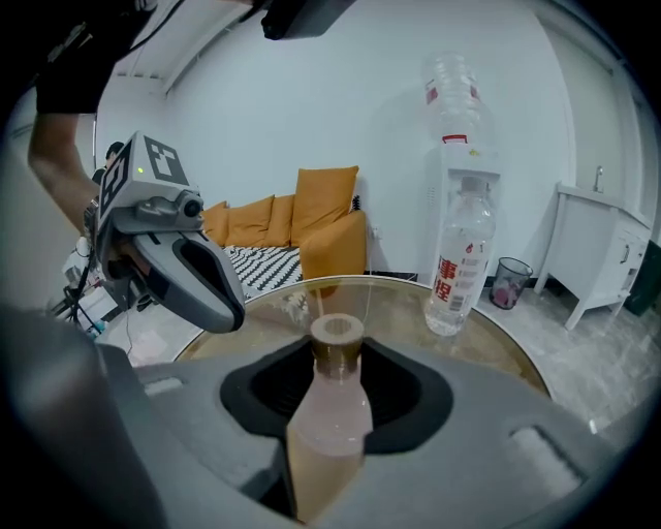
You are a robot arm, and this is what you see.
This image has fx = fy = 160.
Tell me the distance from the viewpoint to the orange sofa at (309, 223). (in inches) 36in
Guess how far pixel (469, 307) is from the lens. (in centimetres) 18cm
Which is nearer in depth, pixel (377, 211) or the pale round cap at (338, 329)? The pale round cap at (338, 329)
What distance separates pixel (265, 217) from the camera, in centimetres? 106cm
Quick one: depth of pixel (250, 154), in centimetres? 110cm
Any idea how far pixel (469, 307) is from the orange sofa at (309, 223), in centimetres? 87cm
